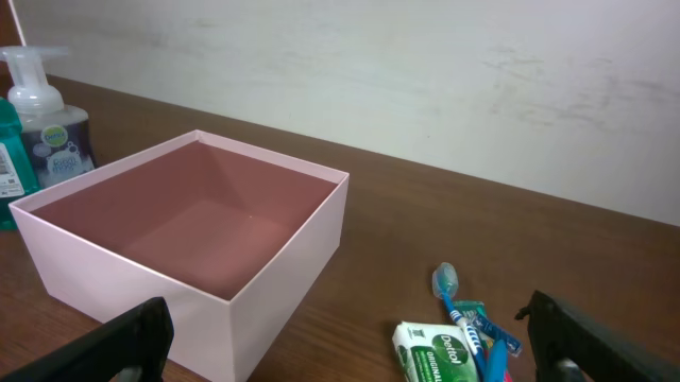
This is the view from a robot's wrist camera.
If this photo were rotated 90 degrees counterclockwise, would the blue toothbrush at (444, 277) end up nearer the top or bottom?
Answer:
top
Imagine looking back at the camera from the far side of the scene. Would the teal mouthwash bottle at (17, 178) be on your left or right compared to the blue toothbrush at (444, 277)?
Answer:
right
